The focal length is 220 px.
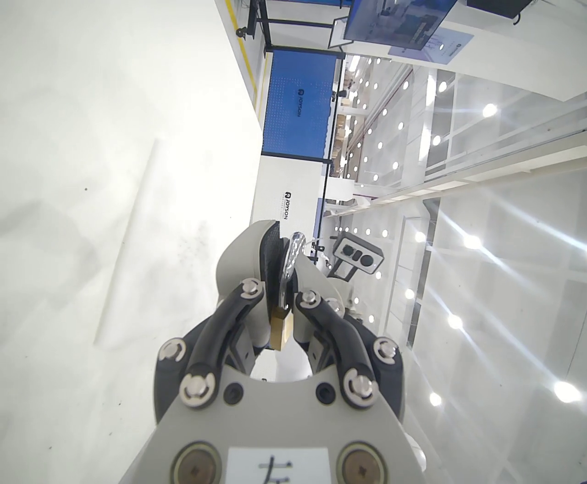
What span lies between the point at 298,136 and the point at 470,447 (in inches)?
223.23

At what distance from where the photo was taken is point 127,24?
14.5 centimetres

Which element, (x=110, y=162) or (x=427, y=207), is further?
(x=427, y=207)

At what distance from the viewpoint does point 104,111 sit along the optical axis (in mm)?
147

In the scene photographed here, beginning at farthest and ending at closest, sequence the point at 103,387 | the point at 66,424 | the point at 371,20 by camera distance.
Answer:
1. the point at 371,20
2. the point at 103,387
3. the point at 66,424

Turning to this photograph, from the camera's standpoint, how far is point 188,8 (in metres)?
0.21

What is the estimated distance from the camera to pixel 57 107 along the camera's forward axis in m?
0.12

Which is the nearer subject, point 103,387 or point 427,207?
point 103,387

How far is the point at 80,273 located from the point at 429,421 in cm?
598.0

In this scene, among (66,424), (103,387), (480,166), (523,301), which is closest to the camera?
(66,424)

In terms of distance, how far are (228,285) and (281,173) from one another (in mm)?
3060

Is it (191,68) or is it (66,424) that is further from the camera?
(191,68)

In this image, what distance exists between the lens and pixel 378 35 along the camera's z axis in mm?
1891

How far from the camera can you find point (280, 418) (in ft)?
0.18

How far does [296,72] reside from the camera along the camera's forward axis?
2.80 meters

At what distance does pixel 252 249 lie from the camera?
0.348ft

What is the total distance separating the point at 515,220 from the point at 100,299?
482.3cm

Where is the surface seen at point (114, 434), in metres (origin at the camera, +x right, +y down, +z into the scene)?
(-0.181, 0.204, 0.211)

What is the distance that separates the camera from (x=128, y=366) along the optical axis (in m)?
0.22

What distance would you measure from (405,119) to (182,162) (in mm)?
6237

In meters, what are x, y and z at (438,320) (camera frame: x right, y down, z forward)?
(3.016, 1.529, 4.178)

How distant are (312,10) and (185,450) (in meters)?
3.33

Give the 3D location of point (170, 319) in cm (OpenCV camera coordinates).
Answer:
(-15.7, 10.6, 29.6)
